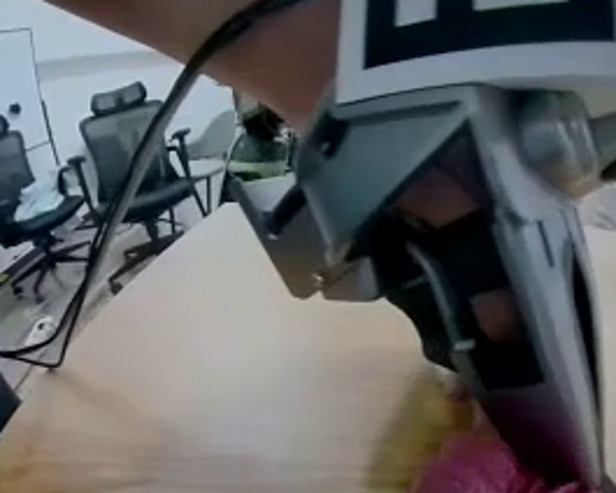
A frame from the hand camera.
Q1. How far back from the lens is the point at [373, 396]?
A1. 15 centimeters

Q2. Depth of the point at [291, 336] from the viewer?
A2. 20 centimeters

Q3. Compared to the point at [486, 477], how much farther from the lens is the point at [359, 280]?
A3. 4 centimeters

